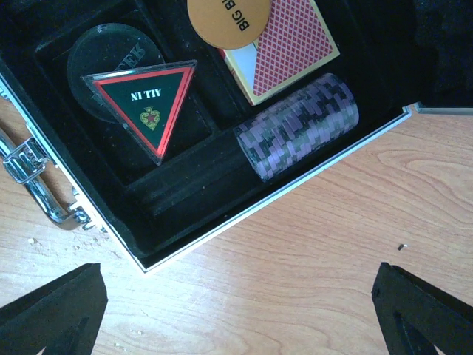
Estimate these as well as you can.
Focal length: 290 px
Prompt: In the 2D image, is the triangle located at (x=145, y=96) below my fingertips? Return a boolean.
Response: False.

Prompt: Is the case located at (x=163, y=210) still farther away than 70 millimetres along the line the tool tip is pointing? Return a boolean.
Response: true

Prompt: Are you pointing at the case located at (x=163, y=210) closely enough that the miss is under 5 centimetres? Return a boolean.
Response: false

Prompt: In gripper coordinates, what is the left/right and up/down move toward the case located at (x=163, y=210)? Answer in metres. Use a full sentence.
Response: It's 0.056 metres left and 0.041 metres down in the gripper's frame.

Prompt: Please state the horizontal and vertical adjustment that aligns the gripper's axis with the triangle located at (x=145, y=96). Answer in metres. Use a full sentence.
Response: It's 0.061 metres left and 0.039 metres up in the gripper's frame.

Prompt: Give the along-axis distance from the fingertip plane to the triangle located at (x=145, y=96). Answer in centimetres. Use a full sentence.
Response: Along where the gripper points, the separation between its tips and the triangle located at (x=145, y=96) is 11.4 centimetres.

